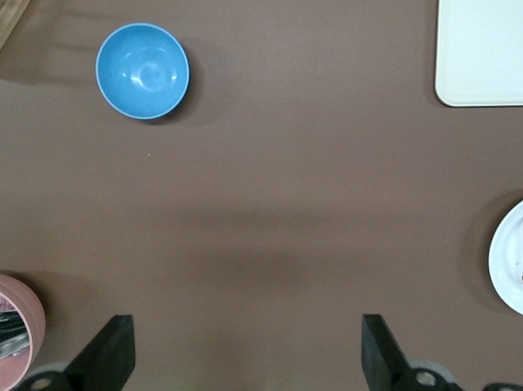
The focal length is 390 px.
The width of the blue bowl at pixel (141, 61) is 130mm.
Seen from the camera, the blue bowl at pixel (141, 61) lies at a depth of 583mm.
